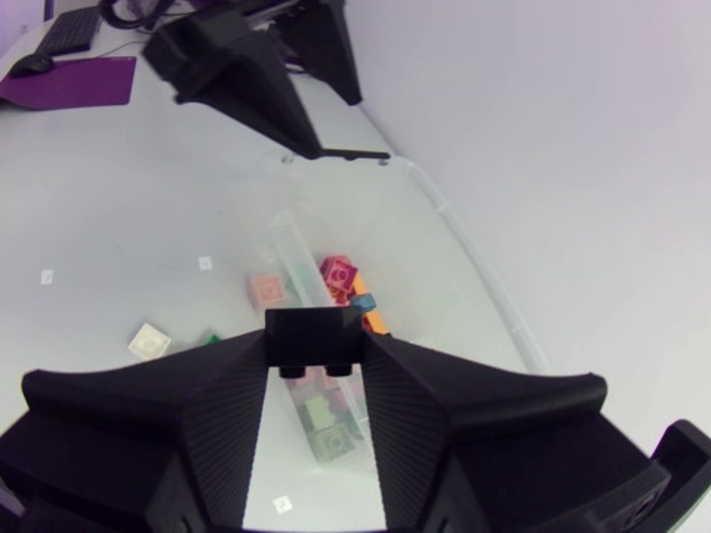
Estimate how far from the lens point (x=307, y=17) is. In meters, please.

Point (x=307, y=17) has a depth from the camera of 0.181 m.

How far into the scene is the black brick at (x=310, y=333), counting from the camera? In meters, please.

The camera's distance to the black brick at (x=310, y=333) comes out to 0.101 m.

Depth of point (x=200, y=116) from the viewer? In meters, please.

Point (x=200, y=116) has a depth from the camera of 0.525 m.

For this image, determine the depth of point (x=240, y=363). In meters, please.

The depth of point (x=240, y=363) is 0.071 m.

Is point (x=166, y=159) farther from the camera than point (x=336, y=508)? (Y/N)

Y

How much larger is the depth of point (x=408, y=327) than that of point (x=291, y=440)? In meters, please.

Compared with point (x=291, y=440), point (x=408, y=327) is farther from the lens by 0.070 m.

